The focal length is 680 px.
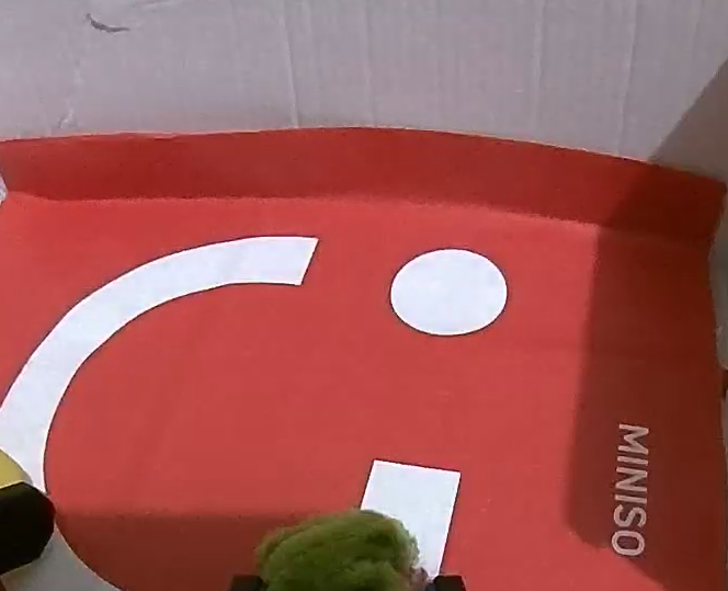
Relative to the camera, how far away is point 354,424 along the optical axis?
16.2 centimetres

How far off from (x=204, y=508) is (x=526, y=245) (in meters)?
0.117

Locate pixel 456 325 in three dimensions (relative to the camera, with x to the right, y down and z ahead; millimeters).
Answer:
(25, 8, 180)

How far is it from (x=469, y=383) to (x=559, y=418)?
0.95 inches

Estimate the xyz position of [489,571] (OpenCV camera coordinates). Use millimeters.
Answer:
(27, 56, 130)

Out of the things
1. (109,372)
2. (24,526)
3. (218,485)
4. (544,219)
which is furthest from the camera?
(544,219)

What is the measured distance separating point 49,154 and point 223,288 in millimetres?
94

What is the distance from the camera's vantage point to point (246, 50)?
0.631 feet

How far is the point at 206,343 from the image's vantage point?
184mm

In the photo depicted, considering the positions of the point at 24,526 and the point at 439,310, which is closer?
the point at 24,526

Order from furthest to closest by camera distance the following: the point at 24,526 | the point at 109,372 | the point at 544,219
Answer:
the point at 544,219 → the point at 109,372 → the point at 24,526

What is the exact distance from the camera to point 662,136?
0.564 feet

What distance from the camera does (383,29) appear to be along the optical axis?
17.8 cm

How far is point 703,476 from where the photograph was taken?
14.0cm

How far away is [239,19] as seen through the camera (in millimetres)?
185

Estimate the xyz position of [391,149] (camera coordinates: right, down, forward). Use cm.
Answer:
(0.8, -4.4, 20.2)

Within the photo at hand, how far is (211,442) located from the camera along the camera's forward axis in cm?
16.1

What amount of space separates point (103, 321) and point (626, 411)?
0.149 meters

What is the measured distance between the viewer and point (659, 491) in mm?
139

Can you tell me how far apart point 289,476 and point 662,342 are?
0.103 m

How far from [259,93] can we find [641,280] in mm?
125

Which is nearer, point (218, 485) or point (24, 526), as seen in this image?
point (24, 526)

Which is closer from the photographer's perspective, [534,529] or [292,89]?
[534,529]
